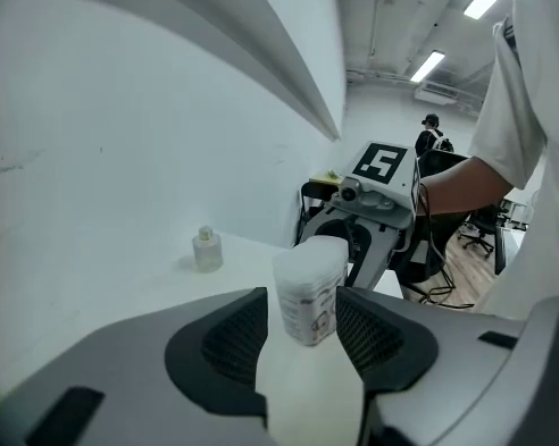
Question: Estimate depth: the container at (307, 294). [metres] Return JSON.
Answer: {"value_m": 0.117}

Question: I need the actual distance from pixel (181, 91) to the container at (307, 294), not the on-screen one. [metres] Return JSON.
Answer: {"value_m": 0.518}

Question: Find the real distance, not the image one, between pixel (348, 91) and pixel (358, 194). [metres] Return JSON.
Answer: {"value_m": 4.797}

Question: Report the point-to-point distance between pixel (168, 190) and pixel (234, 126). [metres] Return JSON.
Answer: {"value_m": 0.338}

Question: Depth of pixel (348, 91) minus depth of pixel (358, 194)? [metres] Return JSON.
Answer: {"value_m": 3.149}

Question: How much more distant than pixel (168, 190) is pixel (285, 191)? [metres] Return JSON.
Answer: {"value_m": 0.832}

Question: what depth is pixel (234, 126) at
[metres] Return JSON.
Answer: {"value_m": 0.572}

